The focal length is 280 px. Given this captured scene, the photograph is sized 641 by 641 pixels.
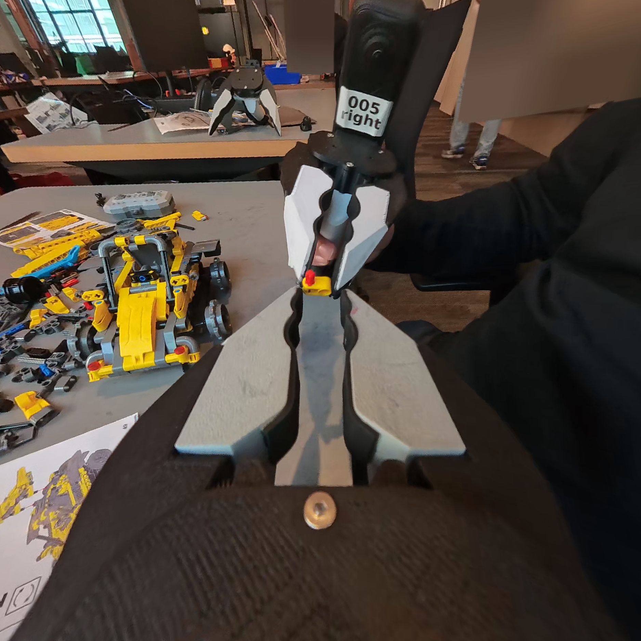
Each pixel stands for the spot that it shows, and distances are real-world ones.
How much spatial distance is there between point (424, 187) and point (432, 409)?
111.54 inches

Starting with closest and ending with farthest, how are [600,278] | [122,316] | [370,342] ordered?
[370,342] → [600,278] → [122,316]

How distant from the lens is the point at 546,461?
0.504 feet

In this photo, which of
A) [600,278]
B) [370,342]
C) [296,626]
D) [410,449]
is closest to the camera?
[296,626]

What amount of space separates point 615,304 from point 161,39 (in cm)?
149.1

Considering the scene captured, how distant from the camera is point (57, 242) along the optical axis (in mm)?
407

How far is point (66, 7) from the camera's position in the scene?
458.8cm

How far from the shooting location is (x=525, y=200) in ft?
1.078

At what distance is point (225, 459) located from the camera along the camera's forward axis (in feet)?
0.207

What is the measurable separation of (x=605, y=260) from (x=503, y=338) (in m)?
0.076

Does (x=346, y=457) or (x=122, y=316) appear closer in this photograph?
(x=346, y=457)

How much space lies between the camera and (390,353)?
91 mm

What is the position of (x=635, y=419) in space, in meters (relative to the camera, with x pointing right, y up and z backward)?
(0.148, -0.046, -0.128)

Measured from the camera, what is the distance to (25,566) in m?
0.154

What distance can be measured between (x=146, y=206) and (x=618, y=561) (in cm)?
63.3

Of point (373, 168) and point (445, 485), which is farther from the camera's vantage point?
point (373, 168)

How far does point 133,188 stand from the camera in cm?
62.7

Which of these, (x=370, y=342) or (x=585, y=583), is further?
(x=370, y=342)

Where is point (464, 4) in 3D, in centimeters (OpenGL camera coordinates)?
(41.3, 90.5, -77.6)

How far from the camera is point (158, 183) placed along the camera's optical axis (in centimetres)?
70.5

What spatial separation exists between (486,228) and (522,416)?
0.254 meters

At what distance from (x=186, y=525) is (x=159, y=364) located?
0.696 feet

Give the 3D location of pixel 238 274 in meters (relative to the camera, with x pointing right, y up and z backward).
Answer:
(-0.106, 0.060, -0.361)
